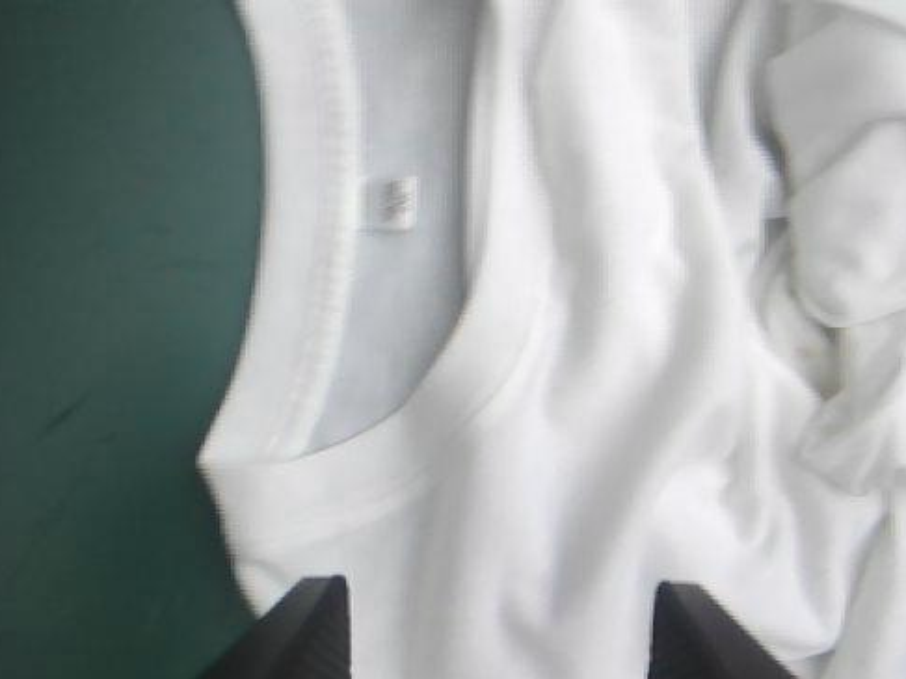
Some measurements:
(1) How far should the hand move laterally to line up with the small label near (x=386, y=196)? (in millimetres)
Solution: Approximately 31 mm to the left.
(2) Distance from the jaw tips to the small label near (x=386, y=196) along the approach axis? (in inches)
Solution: Approx. 6.1 in.
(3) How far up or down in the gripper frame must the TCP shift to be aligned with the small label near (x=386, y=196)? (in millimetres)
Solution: Shift 37 mm up.
